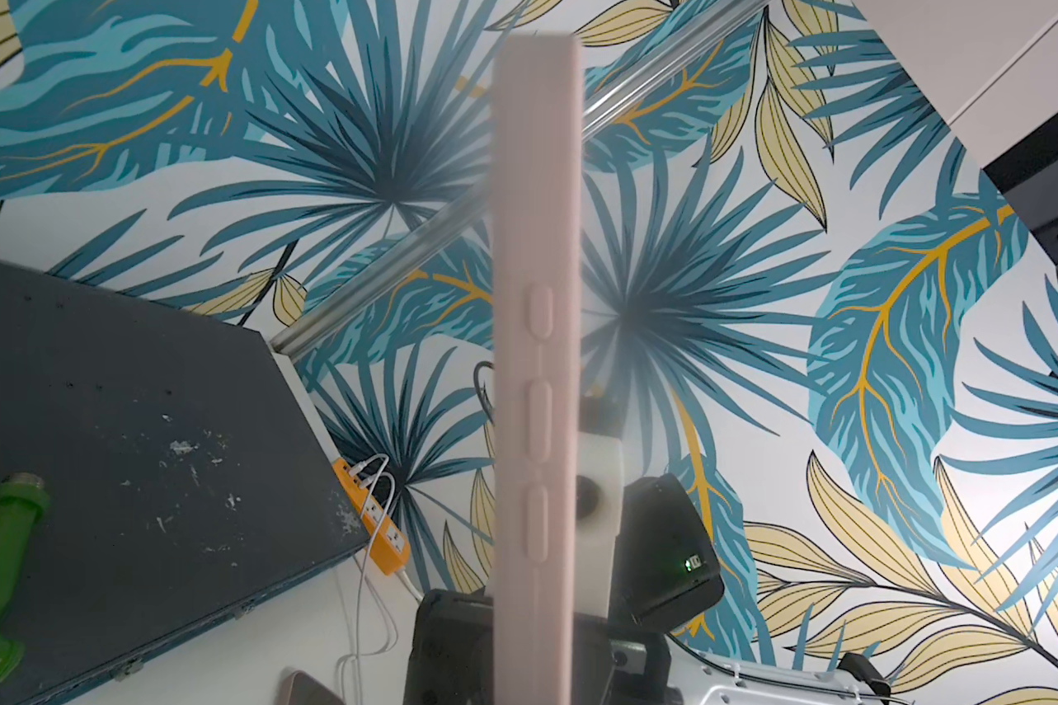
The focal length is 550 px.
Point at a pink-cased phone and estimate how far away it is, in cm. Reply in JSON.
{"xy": [531, 525], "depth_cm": 7.5}
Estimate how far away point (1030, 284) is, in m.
0.700
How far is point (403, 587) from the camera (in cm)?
77.2
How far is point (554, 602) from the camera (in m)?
0.077
